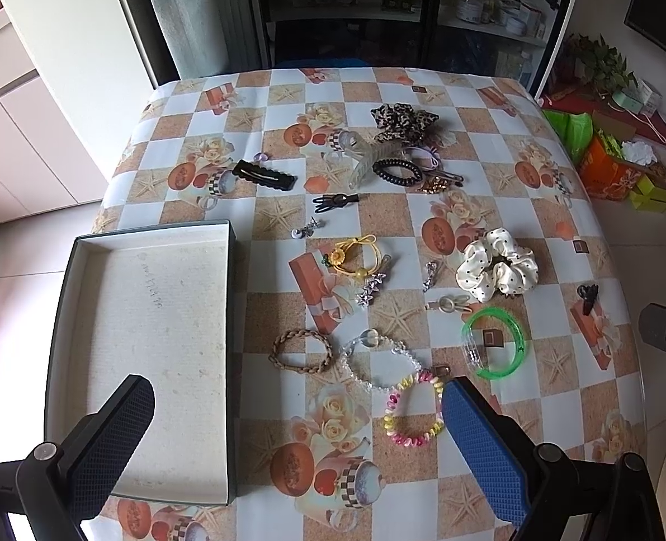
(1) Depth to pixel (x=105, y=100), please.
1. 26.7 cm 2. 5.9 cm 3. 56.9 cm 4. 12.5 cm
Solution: 3
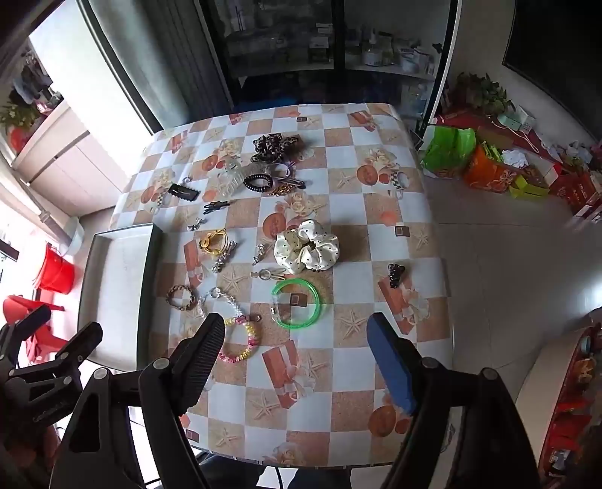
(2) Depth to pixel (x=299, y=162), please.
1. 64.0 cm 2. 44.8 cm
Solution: 2
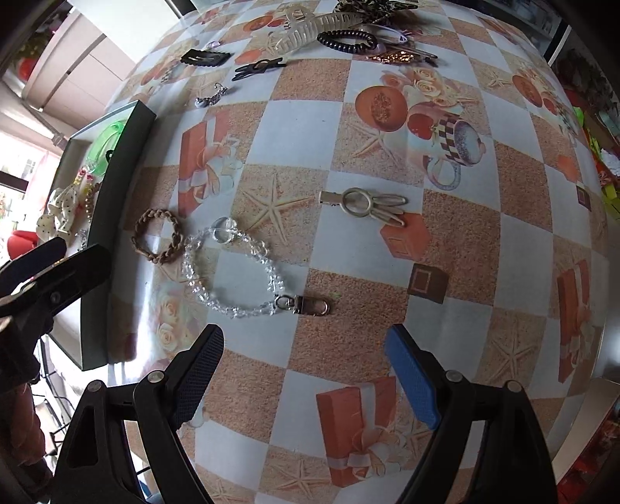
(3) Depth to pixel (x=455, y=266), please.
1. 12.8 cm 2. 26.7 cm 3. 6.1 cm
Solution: 1
